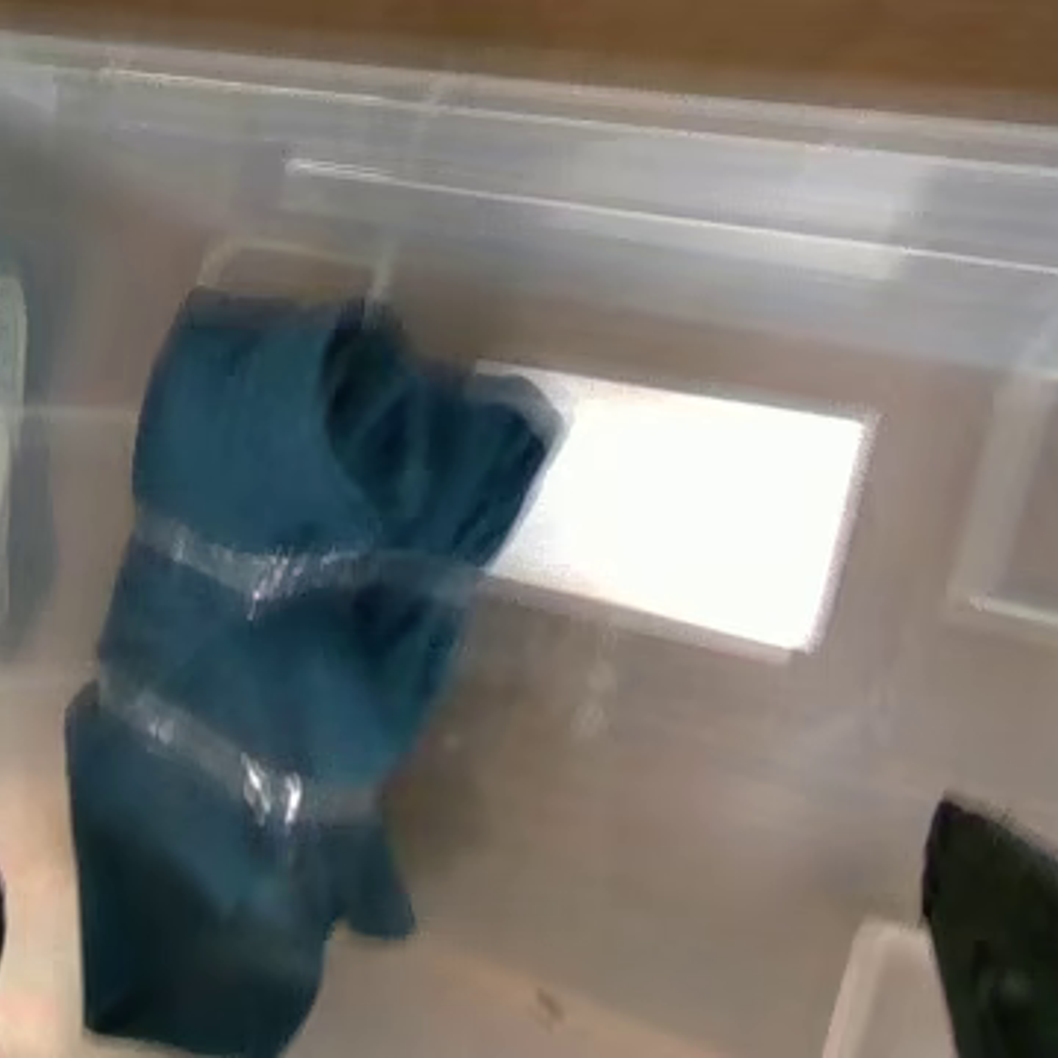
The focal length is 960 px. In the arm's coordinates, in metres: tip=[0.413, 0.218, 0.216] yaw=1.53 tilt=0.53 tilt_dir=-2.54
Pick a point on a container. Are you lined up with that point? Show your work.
Container: pixel (941, 548)
Where the gripper would land: (659, 627)
Offset right in the picture ≈ 0.083 m
Offset up in the picture ≈ 0.028 m
Picture right, in the arm's axes = (cos(yaw), sin(yaw)) = (cos(1.53), sin(1.53)) = (0.041, 0.999)
Picture up, in the arm's axes = (-sin(yaw), cos(yaw)) = (-0.999, 0.041)
Move = offset right × picture right + offset up × picture up = 0.083 × (0.041, 0.999) + 0.028 × (-0.999, 0.041) = (-0.025, 0.084) m
Goal = tip + move = (0.413, 0.218) + (-0.025, 0.084) = (0.388, 0.302) m
Distance to move = √((-0.025)² + 0.084²) = 0.088 m
Lined up (within 0.02 m)? 0.088 ≥ 0.02, so no
